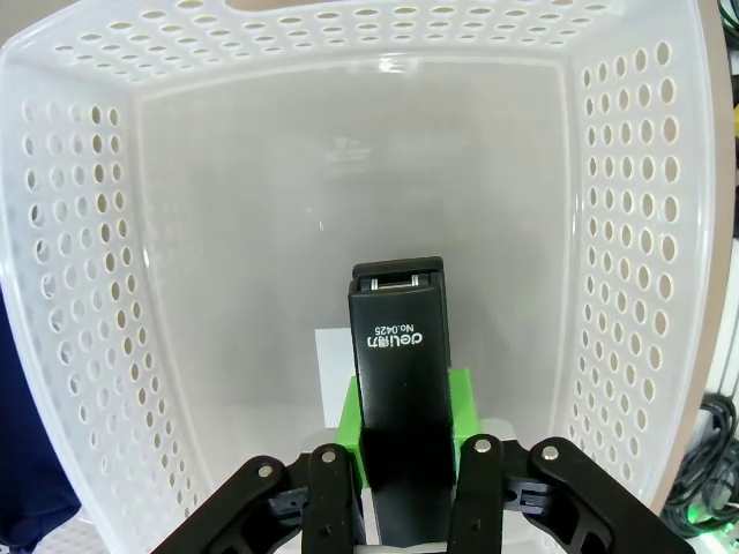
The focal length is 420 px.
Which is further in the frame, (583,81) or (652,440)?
(583,81)

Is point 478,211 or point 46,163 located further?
point 478,211

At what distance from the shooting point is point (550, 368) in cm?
17.9

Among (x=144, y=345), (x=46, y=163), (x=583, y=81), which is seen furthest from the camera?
(x=144, y=345)

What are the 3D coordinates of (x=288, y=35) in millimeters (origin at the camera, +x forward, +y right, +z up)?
(123, -28, 84)

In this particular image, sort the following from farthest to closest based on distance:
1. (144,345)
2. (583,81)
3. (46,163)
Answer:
1. (144,345)
2. (583,81)
3. (46,163)

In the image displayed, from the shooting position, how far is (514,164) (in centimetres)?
15.7

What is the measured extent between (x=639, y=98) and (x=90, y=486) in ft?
0.789

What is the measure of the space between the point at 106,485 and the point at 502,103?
0.221m

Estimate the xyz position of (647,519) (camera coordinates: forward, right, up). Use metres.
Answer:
(0.067, 0.061, -0.052)

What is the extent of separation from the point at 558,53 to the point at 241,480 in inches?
7.27

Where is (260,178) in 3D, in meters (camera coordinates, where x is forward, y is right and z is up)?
(0.161, -0.044, 0.042)

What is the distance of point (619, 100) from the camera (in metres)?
0.119

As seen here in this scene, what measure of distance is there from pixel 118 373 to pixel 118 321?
21mm

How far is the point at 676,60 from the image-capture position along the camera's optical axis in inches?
3.34

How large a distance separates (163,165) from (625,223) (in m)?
0.183

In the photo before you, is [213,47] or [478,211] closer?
[213,47]

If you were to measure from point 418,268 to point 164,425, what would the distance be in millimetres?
141

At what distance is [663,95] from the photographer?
95 mm

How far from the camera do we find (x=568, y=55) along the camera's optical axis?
139mm

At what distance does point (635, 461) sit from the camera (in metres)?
0.123

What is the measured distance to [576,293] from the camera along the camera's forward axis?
166 mm

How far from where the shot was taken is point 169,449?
0.174 metres
